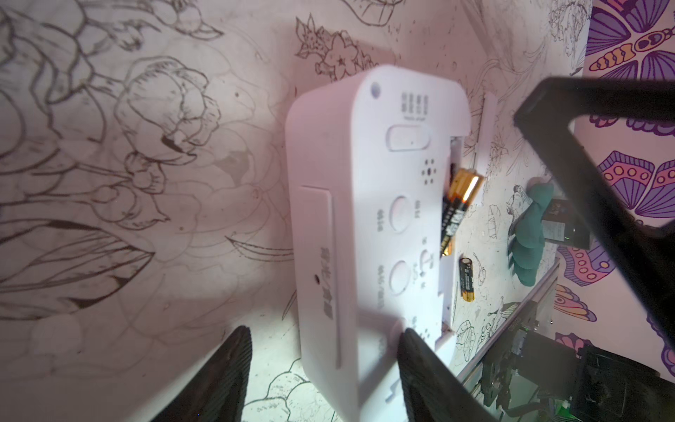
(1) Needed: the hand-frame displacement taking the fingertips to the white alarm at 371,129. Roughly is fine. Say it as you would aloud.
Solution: One inch to the right, then three inches up, then zero inches forward
